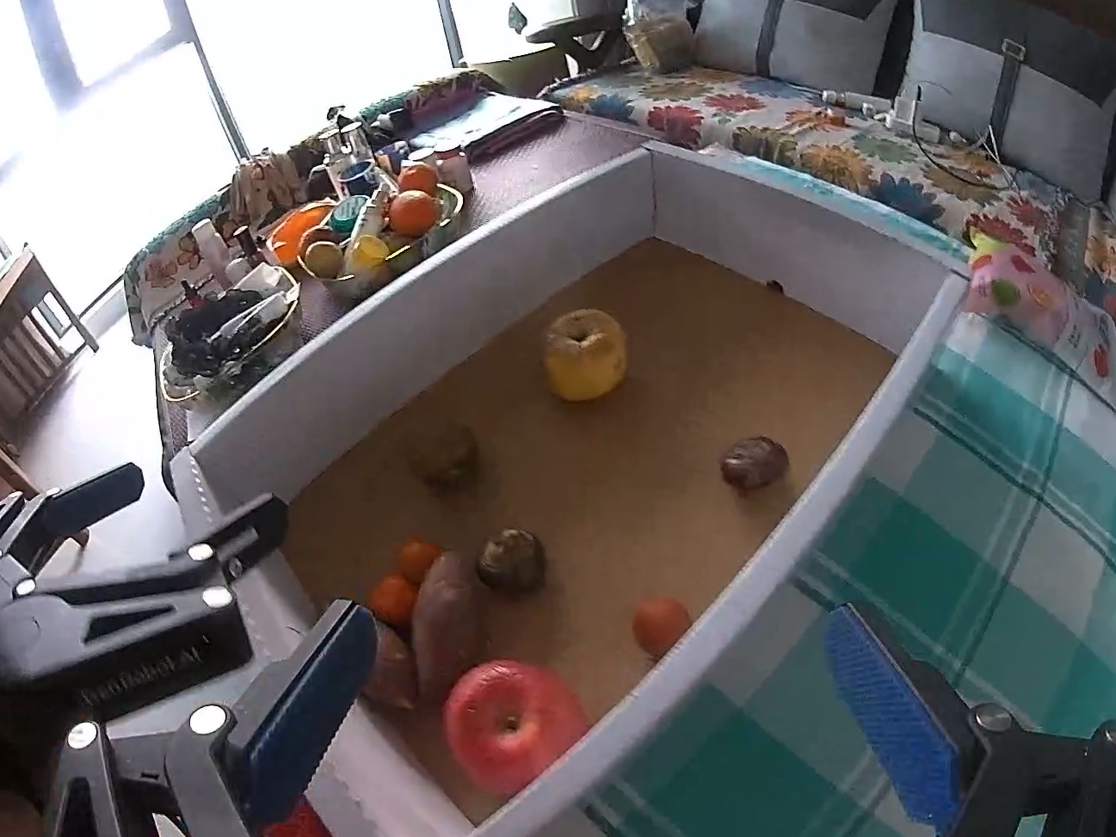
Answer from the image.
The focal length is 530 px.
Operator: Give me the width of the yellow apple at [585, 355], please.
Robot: 2.2 inches
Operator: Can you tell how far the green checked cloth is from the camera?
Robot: 9.5 inches
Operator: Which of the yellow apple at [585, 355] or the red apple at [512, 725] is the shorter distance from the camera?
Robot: the red apple
